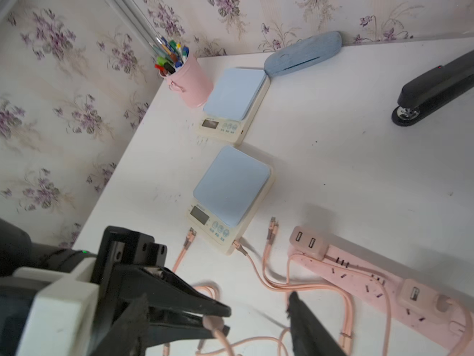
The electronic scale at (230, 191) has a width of 13.0cm.
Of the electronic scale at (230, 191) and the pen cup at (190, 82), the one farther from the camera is the pen cup.
